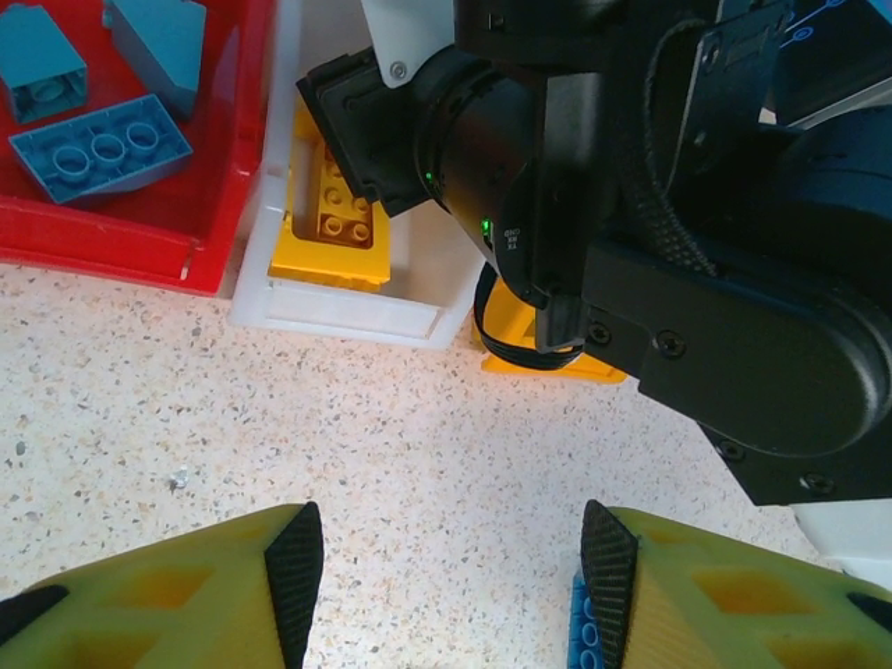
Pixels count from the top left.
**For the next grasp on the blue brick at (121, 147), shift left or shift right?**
left

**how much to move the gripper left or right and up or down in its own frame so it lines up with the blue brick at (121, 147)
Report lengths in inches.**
left: 5.9, then up: 1.5

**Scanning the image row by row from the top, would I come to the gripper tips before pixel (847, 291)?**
No.

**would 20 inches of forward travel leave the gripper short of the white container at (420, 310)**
No.

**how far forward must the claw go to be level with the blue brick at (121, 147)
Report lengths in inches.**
7.2

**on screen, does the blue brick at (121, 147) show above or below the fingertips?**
Above.

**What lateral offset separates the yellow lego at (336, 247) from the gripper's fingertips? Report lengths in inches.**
left: 2.4

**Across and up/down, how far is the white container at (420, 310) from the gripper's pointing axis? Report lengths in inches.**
left: 0.7, then down: 1.9

